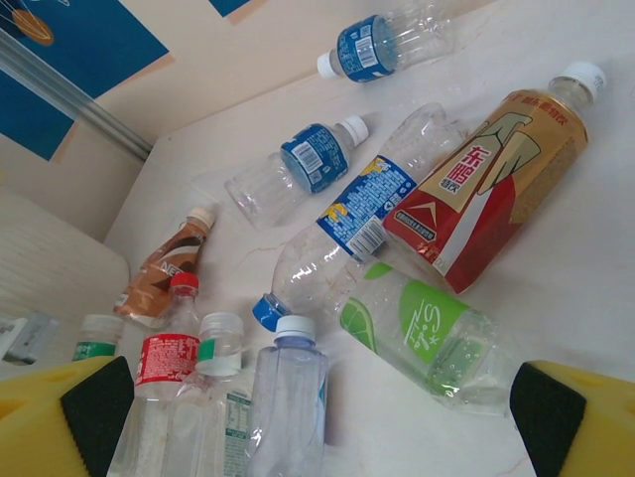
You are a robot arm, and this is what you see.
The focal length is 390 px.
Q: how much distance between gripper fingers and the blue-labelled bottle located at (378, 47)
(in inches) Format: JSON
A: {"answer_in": 16.4}
